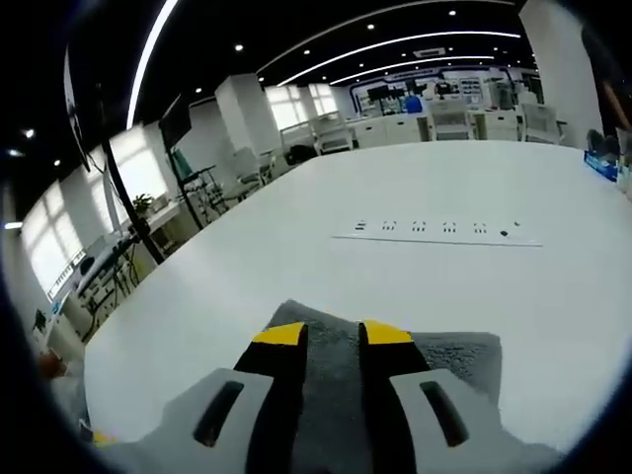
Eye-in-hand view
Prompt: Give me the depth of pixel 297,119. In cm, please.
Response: 522.9 centimeters

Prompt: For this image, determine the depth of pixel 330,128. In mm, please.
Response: 2505 millimeters

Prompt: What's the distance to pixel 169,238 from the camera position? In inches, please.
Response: 107.0 inches

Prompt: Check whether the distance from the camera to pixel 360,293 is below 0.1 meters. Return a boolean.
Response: false

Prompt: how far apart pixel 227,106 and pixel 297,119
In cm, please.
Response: 224.2 centimeters

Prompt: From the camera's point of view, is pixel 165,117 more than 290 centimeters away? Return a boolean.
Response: false

